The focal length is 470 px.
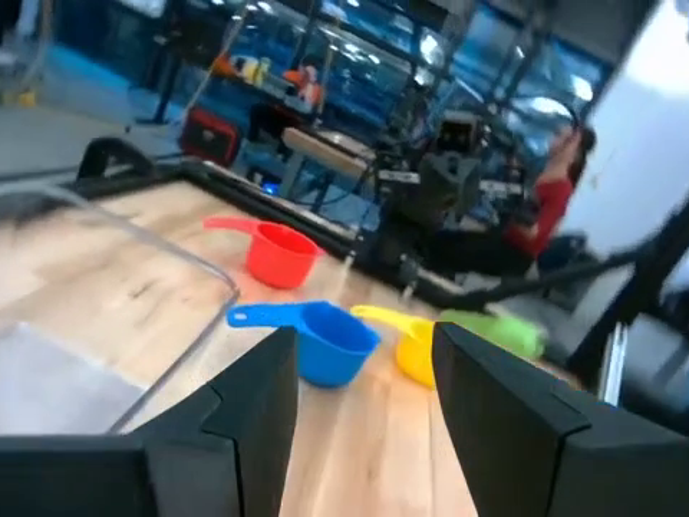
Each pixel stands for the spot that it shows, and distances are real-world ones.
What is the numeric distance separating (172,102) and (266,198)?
355.5 centimetres

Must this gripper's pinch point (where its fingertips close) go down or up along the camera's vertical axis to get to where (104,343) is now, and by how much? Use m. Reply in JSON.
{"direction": "down", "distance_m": 0.044}

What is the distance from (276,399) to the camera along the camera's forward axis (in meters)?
0.08

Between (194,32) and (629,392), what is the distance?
385.9 cm

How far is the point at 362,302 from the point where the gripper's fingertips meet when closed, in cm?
53.9

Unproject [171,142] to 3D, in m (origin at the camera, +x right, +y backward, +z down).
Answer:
(-1.478, -3.890, -0.984)

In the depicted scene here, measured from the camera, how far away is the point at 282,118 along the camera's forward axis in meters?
3.66

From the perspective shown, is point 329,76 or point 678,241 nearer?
point 678,241

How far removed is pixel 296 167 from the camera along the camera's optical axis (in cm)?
214.7

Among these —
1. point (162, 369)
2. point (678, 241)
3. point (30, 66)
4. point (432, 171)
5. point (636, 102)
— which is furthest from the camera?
point (636, 102)

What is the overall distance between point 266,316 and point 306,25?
13.061 feet

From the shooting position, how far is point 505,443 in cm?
7.3

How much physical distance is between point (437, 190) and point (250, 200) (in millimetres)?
346

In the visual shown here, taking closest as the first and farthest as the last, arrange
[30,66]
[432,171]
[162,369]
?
[162,369]
[432,171]
[30,66]

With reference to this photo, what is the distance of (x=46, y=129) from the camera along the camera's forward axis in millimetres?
3100

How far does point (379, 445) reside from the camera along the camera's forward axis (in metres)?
0.38

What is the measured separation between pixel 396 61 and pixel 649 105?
2.13 m

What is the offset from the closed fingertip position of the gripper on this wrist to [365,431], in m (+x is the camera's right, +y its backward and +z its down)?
(0.012, -0.280, 0.125)

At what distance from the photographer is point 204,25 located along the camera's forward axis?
3604mm

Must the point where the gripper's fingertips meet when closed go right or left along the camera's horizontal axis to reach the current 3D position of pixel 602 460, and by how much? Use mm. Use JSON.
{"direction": "right", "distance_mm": 24}

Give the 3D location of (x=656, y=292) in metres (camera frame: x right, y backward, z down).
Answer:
(0.481, -0.736, 0.052)

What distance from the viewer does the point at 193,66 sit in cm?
372.3

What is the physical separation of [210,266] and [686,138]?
15.321ft

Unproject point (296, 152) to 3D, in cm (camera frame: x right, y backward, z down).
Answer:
(-21.9, -208.2, -47.2)

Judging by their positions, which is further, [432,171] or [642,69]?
[642,69]

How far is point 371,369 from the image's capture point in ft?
1.61

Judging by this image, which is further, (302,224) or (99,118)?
(99,118)
